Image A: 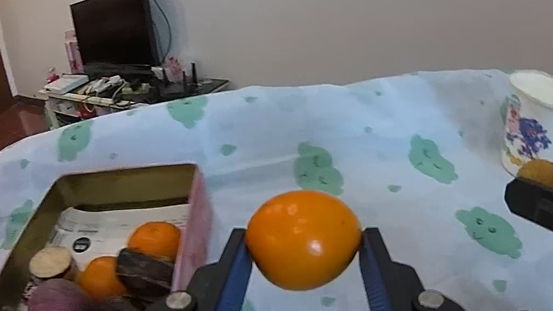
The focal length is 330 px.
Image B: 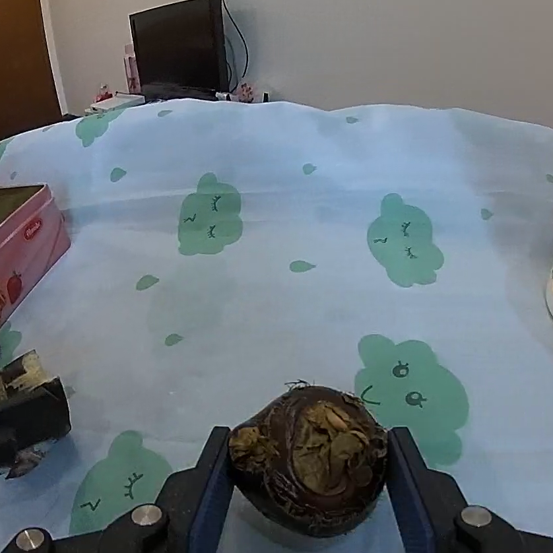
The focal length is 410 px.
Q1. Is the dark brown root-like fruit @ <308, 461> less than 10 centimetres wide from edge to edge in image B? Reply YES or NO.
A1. YES

